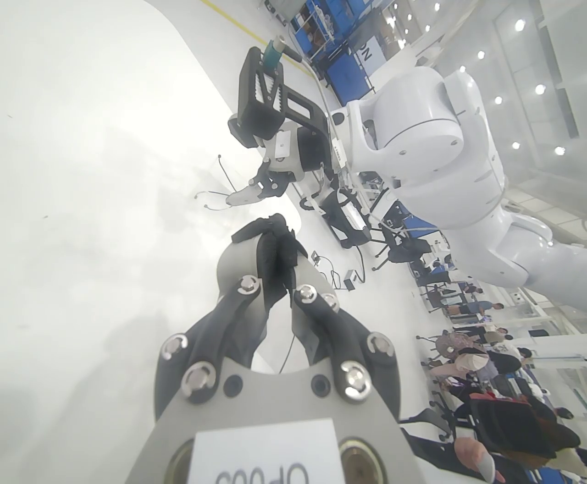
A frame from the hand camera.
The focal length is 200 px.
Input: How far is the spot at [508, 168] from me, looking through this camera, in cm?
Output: About 475.5 cm
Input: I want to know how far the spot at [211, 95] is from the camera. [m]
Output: About 0.487 m
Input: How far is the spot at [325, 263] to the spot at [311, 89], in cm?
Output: About 383.9 cm
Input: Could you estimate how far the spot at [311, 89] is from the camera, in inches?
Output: About 159.5 in
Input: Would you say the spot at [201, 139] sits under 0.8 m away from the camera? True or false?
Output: True
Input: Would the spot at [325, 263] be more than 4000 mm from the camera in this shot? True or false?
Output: False
